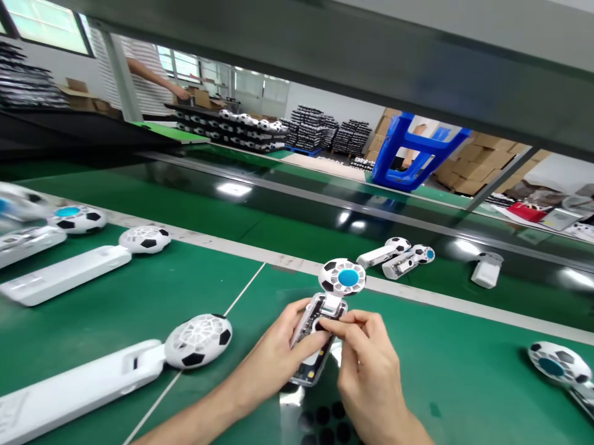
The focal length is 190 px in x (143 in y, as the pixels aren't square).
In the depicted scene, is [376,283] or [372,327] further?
[376,283]

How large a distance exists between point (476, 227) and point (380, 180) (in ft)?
2.259

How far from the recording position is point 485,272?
1.381ft

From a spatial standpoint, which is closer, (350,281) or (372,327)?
(372,327)

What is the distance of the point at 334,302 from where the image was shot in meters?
0.242

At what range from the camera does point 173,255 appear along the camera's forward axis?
15.43 inches

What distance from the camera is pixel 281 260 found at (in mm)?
415

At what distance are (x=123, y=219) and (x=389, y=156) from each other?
1.046m

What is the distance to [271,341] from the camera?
0.688 feet

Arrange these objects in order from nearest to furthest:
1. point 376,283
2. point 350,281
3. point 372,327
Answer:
point 372,327 < point 350,281 < point 376,283

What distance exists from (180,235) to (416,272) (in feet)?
1.831

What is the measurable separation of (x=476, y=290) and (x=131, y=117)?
68.26 inches

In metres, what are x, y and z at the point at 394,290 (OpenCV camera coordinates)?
(0.200, 0.186, 0.371)

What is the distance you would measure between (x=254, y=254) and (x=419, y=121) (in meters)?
1.981

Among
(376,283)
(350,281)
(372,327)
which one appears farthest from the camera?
(376,283)

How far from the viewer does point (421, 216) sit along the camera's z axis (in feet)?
3.381

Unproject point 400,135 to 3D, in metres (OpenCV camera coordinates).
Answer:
(0.487, -0.547, 0.822)

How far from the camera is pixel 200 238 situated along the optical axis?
1.447 ft

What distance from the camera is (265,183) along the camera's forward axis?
0.761 meters

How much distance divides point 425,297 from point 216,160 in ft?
4.578

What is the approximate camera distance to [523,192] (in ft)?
16.092

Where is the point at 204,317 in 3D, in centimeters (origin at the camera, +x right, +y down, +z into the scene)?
(-10.6, 14.9, 25.4)
